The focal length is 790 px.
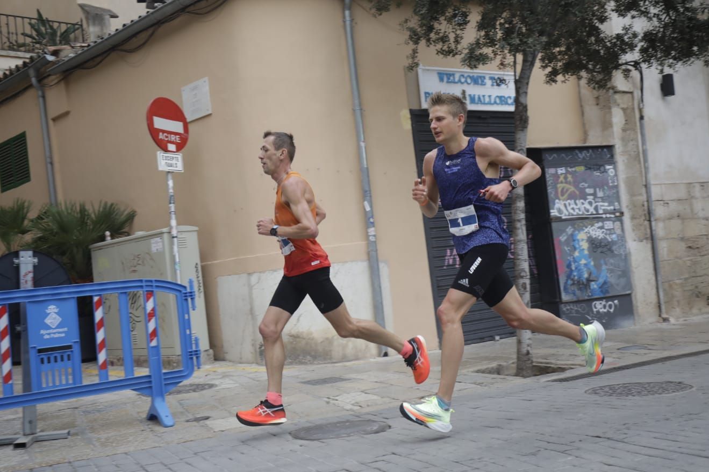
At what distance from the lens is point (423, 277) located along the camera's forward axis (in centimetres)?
1021

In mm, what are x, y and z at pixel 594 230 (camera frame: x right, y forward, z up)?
(3581, 11833, 76)

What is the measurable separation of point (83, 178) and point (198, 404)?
6.52 meters

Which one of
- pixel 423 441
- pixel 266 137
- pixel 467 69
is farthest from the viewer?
pixel 467 69

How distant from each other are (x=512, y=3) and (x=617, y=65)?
225 cm

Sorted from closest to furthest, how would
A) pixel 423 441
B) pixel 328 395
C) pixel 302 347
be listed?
1. pixel 423 441
2. pixel 328 395
3. pixel 302 347

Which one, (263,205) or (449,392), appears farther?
(263,205)

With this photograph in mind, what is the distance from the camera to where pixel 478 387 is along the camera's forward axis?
279 inches

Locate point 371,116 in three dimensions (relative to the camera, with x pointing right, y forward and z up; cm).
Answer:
(22, 1000, 152)

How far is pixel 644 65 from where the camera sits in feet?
39.9

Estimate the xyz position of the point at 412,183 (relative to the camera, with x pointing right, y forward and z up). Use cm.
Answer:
(75, 1027, 69)

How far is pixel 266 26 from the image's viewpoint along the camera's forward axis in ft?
31.1

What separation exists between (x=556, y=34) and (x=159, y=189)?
556 centimetres

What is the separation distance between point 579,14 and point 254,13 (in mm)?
3770

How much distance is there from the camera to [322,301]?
563cm

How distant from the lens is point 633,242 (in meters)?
12.2

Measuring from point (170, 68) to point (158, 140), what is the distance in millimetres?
2095

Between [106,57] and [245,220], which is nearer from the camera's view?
[245,220]

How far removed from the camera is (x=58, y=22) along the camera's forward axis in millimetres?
15377

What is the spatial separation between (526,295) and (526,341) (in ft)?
1.63

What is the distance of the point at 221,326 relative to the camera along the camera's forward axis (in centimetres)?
975

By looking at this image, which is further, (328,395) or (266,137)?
(328,395)

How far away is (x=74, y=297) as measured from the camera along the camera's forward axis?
19.0ft
